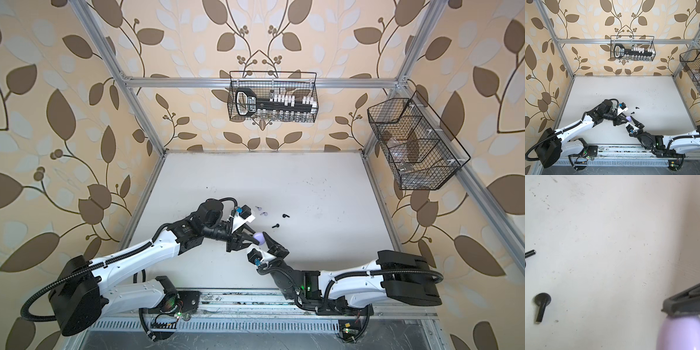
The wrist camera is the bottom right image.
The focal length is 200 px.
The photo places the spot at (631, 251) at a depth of 13.3 inches.
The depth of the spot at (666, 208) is 15.9 inches.
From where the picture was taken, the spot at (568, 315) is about 11.0 inches away.
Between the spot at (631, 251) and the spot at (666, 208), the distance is 5.2 inches.
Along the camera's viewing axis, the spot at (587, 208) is 14.8 inches out.
